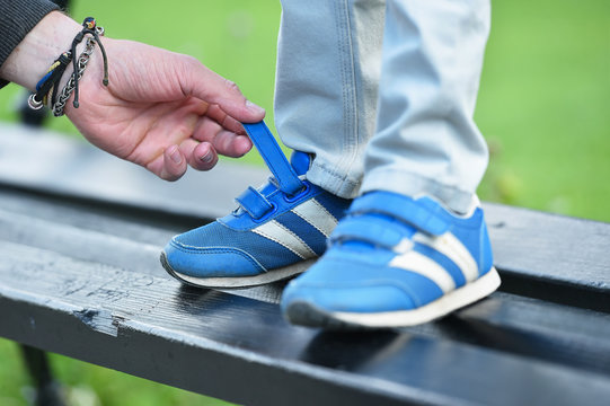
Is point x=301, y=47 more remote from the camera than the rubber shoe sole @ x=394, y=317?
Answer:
Yes
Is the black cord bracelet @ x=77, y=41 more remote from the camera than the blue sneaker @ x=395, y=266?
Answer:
Yes
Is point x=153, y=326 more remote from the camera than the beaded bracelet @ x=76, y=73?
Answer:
No
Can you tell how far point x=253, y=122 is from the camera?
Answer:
87.2 centimeters
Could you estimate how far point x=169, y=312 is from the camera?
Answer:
80.7 centimeters
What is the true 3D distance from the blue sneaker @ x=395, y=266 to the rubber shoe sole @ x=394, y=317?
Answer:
3.3 centimeters
